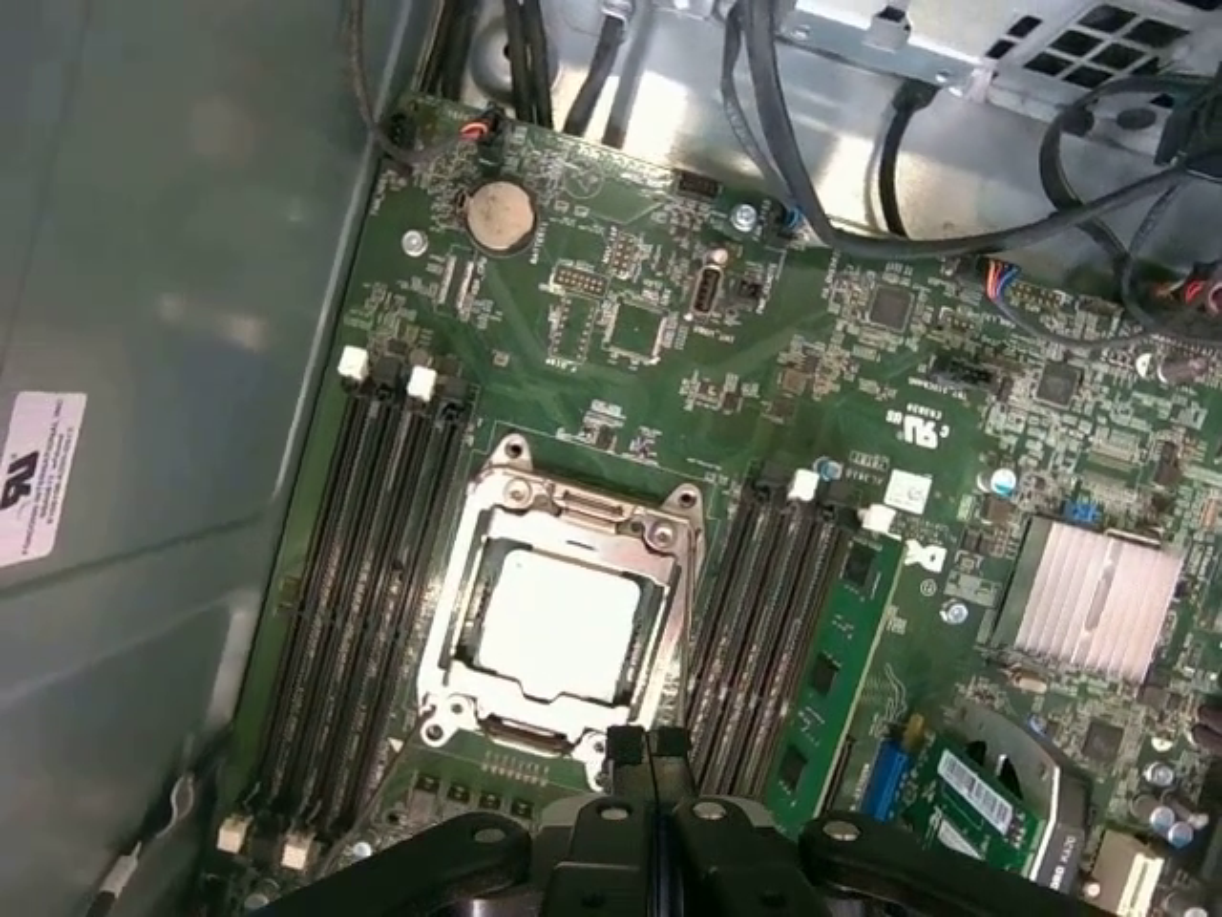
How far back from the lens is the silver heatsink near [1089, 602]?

22.9 cm

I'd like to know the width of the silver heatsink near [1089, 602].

4.5 cm

